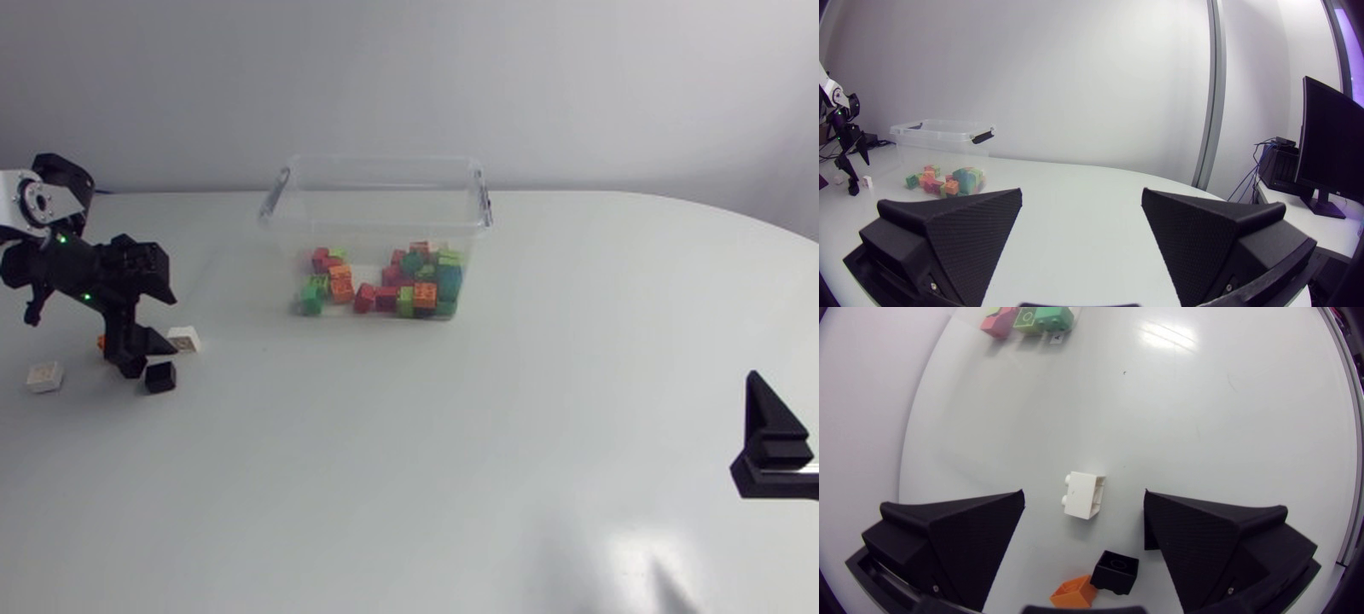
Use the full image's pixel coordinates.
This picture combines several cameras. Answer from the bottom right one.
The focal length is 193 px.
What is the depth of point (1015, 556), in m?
0.174
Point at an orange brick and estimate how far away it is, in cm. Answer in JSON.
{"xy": [1074, 593], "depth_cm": 12.0}
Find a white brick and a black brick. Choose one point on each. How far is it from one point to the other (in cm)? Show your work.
White brick: pixel (1082, 494), depth ≈ 13.1 cm
Black brick: pixel (1115, 568), depth ≈ 11.8 cm
Offset across the image ≈ 6.0 cm
Depth offset = 13.1 − 11.8 = 1.3 cm
Total distance = √(offset across the image² + depth offset²) = √(6.0² + 1.3²) = 6.1 cm
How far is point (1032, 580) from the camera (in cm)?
16.5
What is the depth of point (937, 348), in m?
0.316
